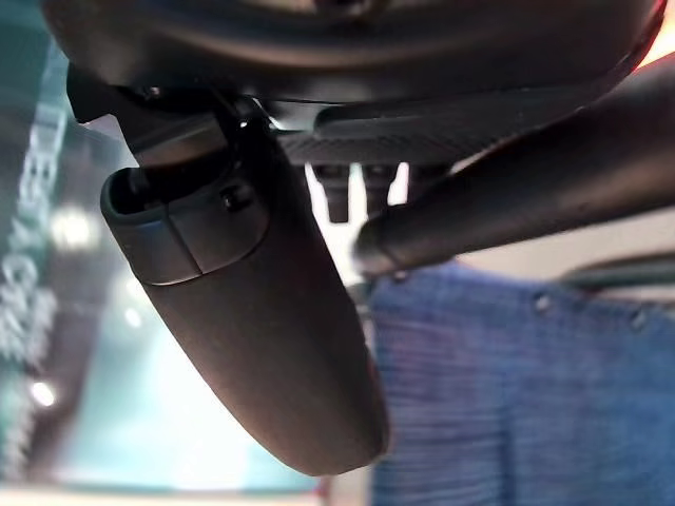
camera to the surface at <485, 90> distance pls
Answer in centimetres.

5.3

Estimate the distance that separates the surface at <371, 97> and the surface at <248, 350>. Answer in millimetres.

55

